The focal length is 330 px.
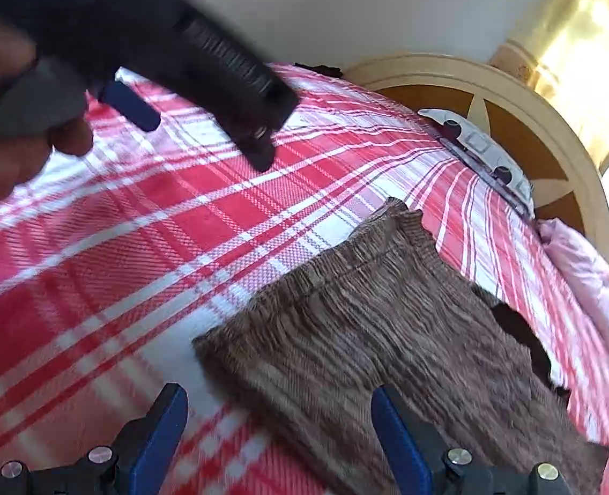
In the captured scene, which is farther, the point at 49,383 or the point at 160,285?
the point at 160,285

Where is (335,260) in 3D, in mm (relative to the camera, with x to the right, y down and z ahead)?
(19, 8, 204)

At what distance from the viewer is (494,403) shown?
0.623 ft

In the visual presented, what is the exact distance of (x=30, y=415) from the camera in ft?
0.25

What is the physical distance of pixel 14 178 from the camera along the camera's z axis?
0.09 meters

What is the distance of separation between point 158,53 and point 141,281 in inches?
4.08

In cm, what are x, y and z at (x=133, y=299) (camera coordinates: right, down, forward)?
(-7.7, 2.2, 13.5)

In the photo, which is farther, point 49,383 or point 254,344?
point 254,344

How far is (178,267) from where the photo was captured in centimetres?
16.2

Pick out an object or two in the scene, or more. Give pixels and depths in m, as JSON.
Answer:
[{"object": "brown mottled knit garment", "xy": [381, 330], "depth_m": 0.184}]

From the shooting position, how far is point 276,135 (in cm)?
37.2

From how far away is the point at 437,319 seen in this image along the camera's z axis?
0.752ft

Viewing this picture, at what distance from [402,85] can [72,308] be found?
5.967 ft

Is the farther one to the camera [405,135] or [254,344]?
[405,135]

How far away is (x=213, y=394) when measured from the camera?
0.12 metres

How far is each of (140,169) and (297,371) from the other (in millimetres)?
172

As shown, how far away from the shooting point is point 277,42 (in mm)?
1783

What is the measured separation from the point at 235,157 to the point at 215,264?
0.14 meters
